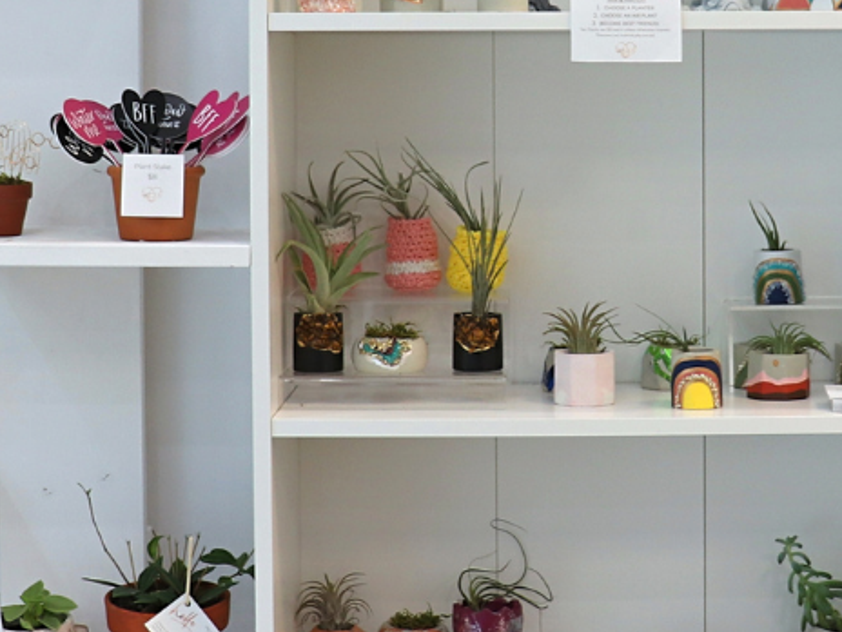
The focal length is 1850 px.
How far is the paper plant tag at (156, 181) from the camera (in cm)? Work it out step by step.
Opposite edges: (155, 153), (155, 217)
Real span ≈ 7.2 cm
Apparent span = 217 − 153 = 64 px
Distance = focal length × real span ÷ apparent span = 1850 × 7.2 ÷ 64 = 208.1 cm
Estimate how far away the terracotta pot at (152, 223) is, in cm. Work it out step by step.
Opposite edges: (106, 173), (204, 173)
Real span ≈ 11.0 cm
Apparent span = 204 − 106 = 98 px
Distance = focal length × real span ÷ apparent span = 1850 × 11.0 ÷ 98 = 207.7 cm
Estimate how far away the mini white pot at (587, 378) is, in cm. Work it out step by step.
Opposite edges: (553, 378), (615, 378)
Real span ≈ 7.0 cm
Apparent span = 615 − 553 = 62 px
Distance = focal length × real span ÷ apparent span = 1850 × 7.0 ÷ 62 = 208.9 cm
